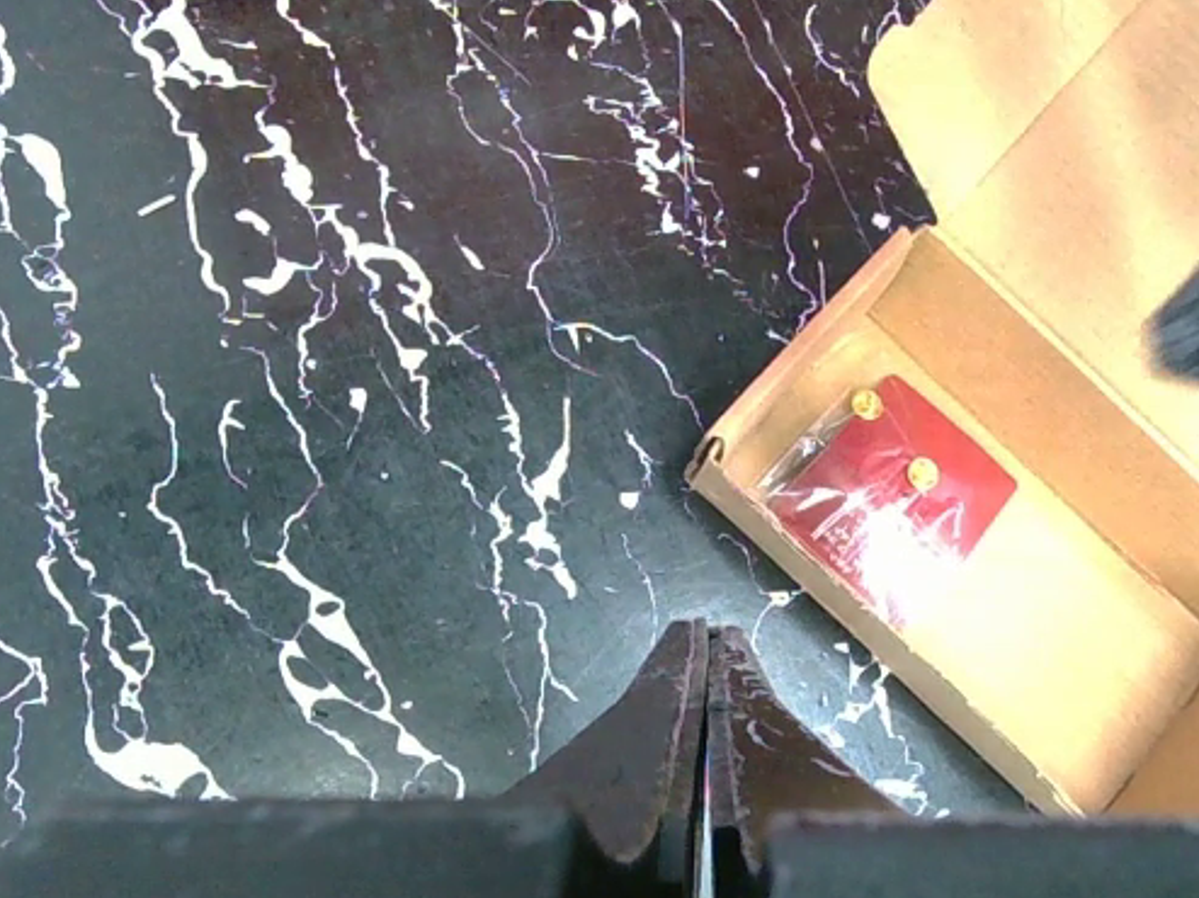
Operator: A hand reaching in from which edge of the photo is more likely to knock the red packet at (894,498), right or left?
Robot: right
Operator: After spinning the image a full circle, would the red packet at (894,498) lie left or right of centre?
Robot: right
